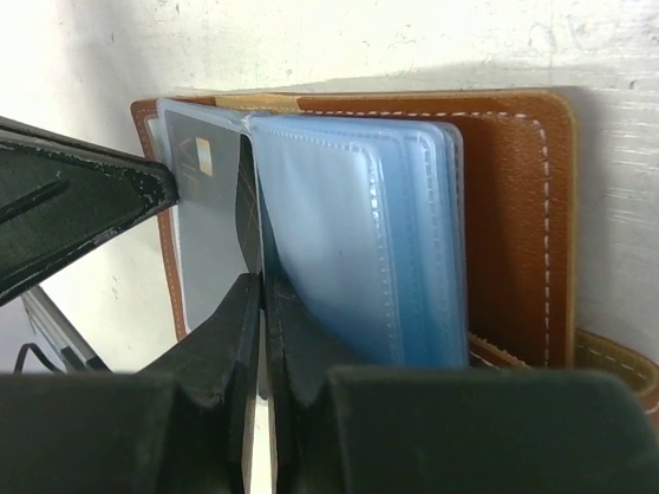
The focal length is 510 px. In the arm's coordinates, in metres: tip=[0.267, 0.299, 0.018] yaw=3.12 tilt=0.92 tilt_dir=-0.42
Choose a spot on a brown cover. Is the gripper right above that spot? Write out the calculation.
Brown cover: at (514, 123)
Going straight down, the gripper lands at: (289, 272)
Error right in the image ≈ 0.058 m
Error up in the image ≈ 0.066 m
Image right, in the arm's axes = (cos(yaw), sin(yaw)) = (cos(3.12), sin(3.12)) = (-1.000, 0.022)
Image up, in the arm's axes = (-sin(yaw), cos(yaw)) = (-0.022, -1.000)
Move = error right × image right + error up × image up = 0.058 × (-1.000, 0.022) + 0.066 × (-0.022, -1.000) = (-0.059, -0.065) m
Target = tip + move = (0.267, 0.299) + (-0.059, -0.065) = (0.208, 0.234) m
Length of the move = √((-0.059)² + (-0.065)²) = 0.088 m
Lined up (within 0.02 m)? 0.088 ≥ 0.02, so no
